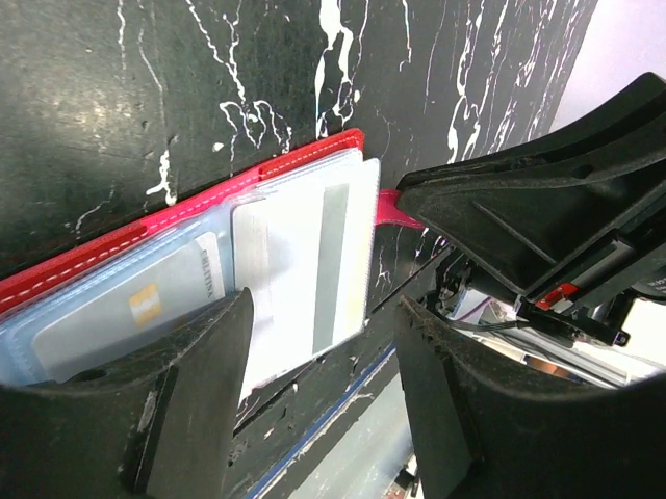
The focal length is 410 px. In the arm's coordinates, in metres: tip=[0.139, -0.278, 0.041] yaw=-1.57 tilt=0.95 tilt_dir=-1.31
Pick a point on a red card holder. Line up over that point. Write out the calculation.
Red card holder: pixel (37, 280)
Going straight down, the gripper lands at: (283, 284)
Gap right in the picture: about -0.069 m
Gap up in the picture: about 0.046 m
Picture right, in the arm's axes = (cos(yaw), sin(yaw)) = (cos(-1.57), sin(-1.57)) = (0.001, -1.000)
Picture up, in the arm's axes = (-sin(yaw), cos(yaw)) = (1.000, 0.001)
Move = gap right * picture right + gap up * picture up = -0.069 * (0.001, -1.000) + 0.046 * (1.000, 0.001) = (0.046, 0.069) m
Target = tip + move = (0.139, -0.278) + (0.046, 0.069) = (0.185, -0.209) m
Distance to move = sqrt(0.046^2 + 0.069^2) = 0.083 m
Lined up before the move (within 0.02 m)? 0.083 >= 0.02, so no
